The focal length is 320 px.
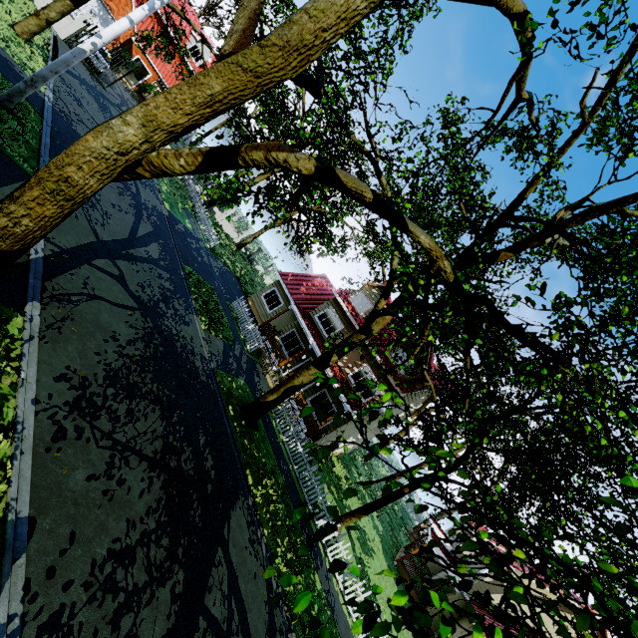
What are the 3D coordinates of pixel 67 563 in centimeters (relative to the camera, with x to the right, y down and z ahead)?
(-372, 361, 471)

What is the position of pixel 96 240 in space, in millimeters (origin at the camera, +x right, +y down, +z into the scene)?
(-7214, -2534, 10328)

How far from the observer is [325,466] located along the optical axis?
64.5ft

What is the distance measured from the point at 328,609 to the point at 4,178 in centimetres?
1579

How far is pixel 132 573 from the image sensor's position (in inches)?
216

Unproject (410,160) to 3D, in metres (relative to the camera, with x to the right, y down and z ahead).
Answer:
(2.02, -3.50, 7.06)

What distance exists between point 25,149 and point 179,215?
40.1ft

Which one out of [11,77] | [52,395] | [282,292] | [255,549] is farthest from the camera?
[282,292]

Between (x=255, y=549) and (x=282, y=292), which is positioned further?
(x=282, y=292)

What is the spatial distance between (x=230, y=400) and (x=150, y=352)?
14.2 ft

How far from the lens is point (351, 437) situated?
21688 mm

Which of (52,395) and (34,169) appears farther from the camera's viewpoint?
(34,169)

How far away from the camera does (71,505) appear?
5.20 meters

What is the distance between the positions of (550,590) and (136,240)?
50.4ft

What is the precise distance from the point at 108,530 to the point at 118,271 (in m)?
7.82

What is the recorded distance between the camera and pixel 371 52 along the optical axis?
37.7 ft

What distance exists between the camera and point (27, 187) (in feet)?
12.7

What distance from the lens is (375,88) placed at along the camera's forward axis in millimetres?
11555

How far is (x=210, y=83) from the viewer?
368 centimetres

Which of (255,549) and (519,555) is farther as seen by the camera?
(255,549)

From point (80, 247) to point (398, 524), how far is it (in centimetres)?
3682

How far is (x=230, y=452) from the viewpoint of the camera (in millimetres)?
10789

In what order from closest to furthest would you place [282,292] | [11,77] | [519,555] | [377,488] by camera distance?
1. [519,555]
2. [11,77]
3. [282,292]
4. [377,488]
